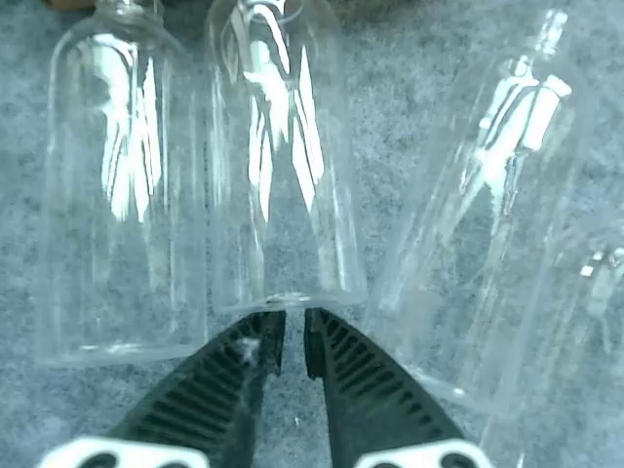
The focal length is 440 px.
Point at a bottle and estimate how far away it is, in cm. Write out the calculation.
Pixel: (122, 294)
Edge pixels: (45, 182), (203, 182)
Apparent size = 203 − 45 = 158 px
Actual size ≈ 5.2 cm
Depth = focal length × actual size / apparent size = 440 × 5.2 / 158 = 14.5 cm
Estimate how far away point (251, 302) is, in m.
0.140
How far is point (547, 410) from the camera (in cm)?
13.5
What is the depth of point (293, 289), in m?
0.141
